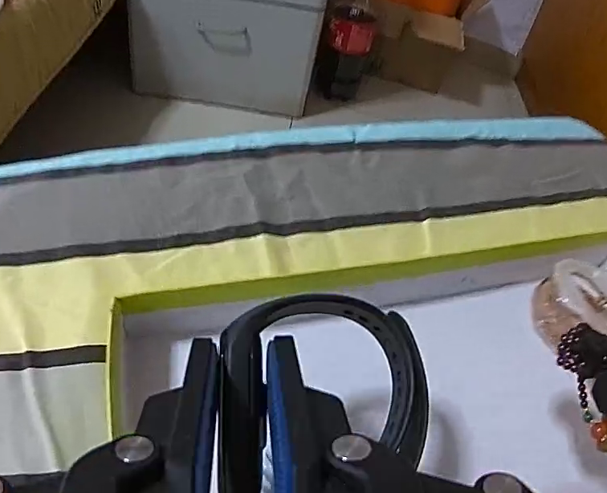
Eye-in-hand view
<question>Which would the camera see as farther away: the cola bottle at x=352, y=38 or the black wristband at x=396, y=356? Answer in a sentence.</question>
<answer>That's the cola bottle.</answer>
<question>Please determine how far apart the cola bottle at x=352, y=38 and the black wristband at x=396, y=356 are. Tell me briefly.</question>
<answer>96.7 cm</answer>
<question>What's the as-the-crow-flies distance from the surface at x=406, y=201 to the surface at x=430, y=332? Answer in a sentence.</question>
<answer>They're about 8.0 cm apart.</answer>
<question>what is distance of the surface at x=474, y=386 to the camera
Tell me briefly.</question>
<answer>About 20.7 cm from the camera.</answer>
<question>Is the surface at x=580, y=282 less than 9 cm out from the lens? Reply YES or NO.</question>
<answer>NO.</answer>
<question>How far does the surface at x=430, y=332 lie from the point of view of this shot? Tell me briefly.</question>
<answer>Approximately 21.9 cm.</answer>
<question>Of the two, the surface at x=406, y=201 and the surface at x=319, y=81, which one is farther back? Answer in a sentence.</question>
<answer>The surface at x=319, y=81 is the farther one.</answer>
